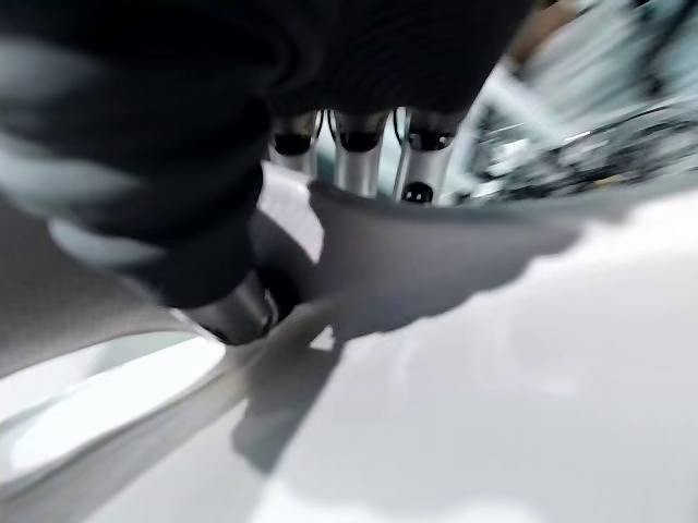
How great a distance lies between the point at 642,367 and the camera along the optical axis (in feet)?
0.237

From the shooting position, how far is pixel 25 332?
8.6 centimetres

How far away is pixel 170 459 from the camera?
0.086m

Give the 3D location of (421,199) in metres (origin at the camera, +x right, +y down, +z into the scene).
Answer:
(0.032, -0.029, 0.126)

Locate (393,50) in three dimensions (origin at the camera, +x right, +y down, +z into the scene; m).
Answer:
(0.011, -0.042, 0.063)

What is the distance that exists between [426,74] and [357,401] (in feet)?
0.246

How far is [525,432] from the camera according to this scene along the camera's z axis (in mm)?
72

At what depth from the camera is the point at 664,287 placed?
8.0 centimetres

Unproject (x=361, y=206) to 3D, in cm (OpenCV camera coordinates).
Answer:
(0.9, -2.2, 10.3)

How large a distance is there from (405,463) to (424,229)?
6.1 centimetres

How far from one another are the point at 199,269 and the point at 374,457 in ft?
0.180

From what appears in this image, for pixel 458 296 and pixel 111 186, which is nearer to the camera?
pixel 111 186

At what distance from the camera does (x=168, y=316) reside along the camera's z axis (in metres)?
0.096

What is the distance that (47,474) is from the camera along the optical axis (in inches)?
3.51

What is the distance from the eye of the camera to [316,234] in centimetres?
10.5

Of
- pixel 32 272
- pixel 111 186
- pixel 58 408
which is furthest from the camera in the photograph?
pixel 58 408

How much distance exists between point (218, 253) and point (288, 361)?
0.045 metres

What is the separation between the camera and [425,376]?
3.40 inches

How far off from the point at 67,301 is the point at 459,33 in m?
0.102

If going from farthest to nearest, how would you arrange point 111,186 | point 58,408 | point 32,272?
point 58,408
point 32,272
point 111,186

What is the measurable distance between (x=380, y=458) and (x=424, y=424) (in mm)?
13

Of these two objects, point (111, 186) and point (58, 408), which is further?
point (58, 408)
